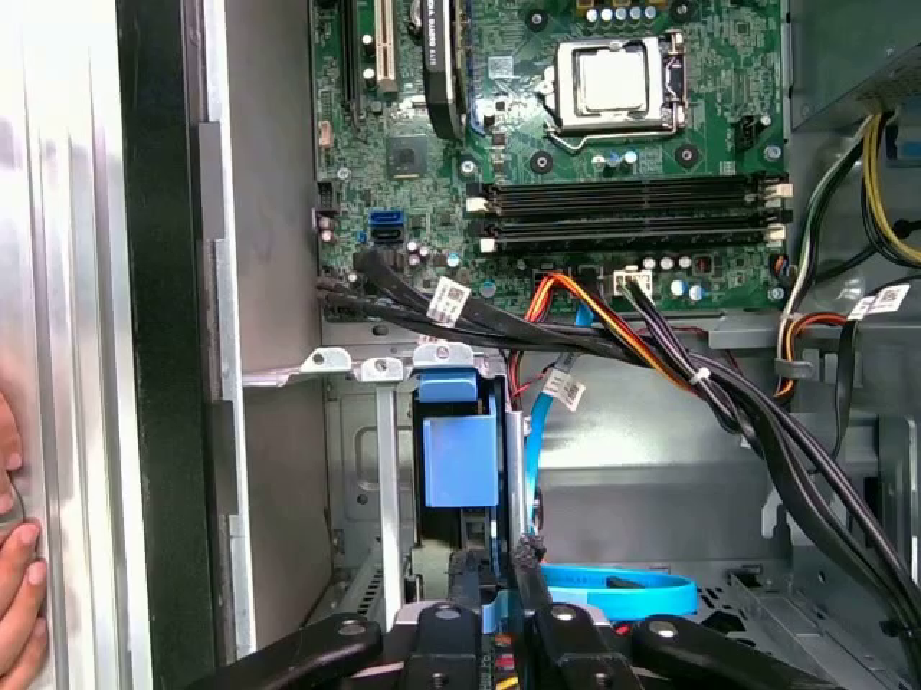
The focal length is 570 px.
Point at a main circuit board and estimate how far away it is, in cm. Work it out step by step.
Location: (382, 158)
Edge pixels: (317, 156), (782, 156)
Apparent span = 782 - 317 = 465 px
Actual span: about 24.3 cm
Distance from the camera = focal length * actual span / apparent span = 570 * 24.3 / 465 = 29.8 cm
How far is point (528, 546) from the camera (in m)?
0.168
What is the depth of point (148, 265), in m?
0.151
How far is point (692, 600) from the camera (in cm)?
17.4
